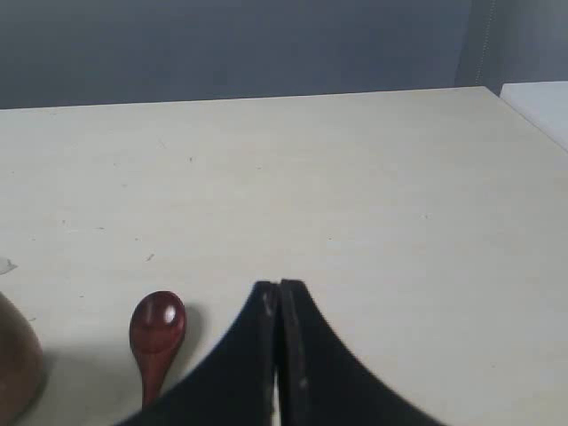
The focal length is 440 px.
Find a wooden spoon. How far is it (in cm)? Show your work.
Position in the image: (158, 321)
Opposite edges: (131, 349), (177, 349)
Size in the image = 177 - 131 = 46 px
Real size ≈ 3.0 cm
Distance from the camera = focal length · real size / size in the image = 440 · 3.0 / 46 = 28.7 cm
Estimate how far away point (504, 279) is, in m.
0.354
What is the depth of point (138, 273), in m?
0.368
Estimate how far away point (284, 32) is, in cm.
87.5
